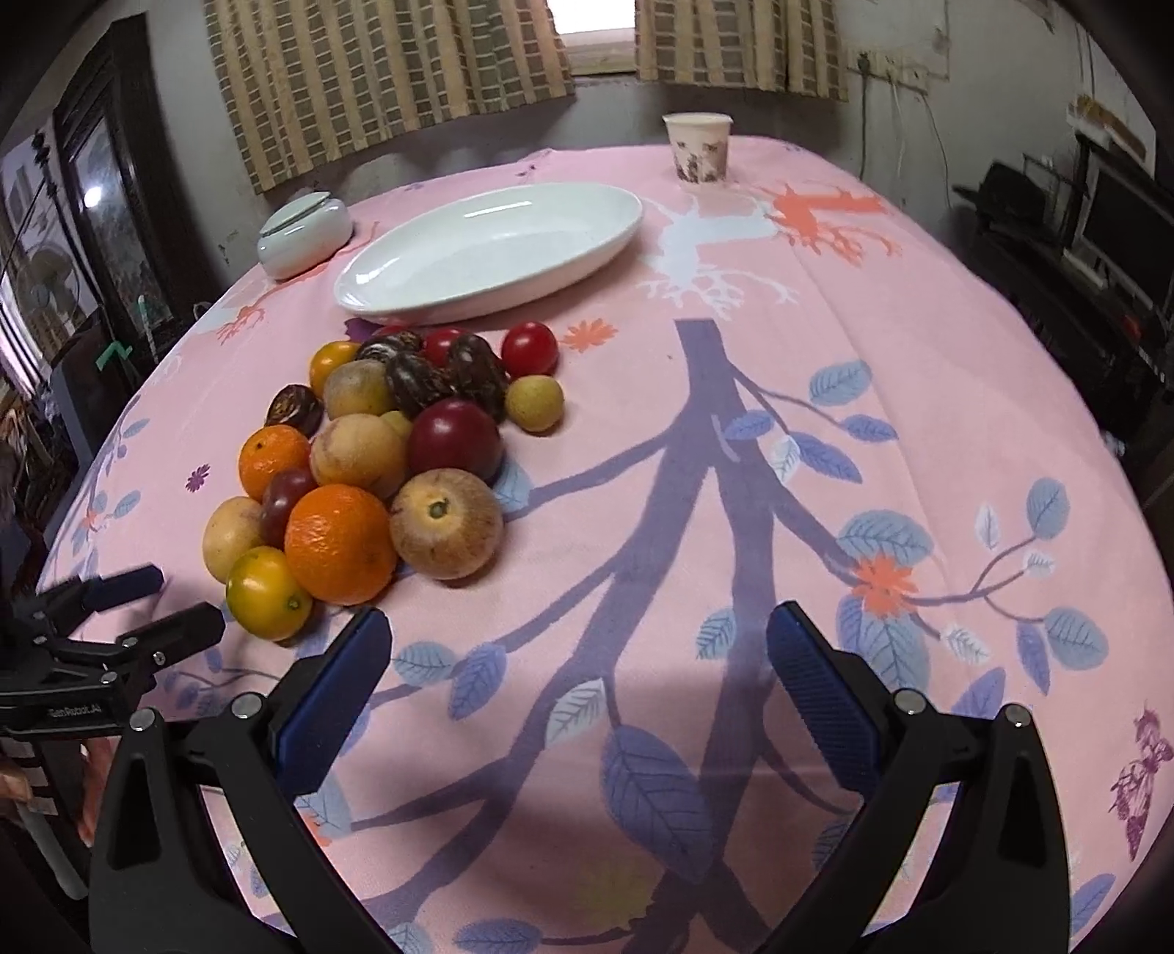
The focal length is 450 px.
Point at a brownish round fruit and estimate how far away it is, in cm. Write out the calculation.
Pixel: (446, 518)
Edges: (407, 562), (485, 484)
Apparent size = sqrt((485 - 407)**2 + (562 - 484)**2) = 110 px
True size ~ 4.0 cm
Depth = focal length * true size / apparent size = 450 * 4.0 / 110 = 16.4 cm
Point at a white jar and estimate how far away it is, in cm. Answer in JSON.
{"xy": [312, 227], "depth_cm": 42.5}
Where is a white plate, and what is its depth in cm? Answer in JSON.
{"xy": [499, 249], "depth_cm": 35.0}
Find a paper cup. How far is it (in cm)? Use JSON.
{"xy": [698, 137], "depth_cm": 34.6}
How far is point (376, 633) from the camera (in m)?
0.099
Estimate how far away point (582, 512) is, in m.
0.178
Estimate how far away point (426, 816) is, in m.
0.110
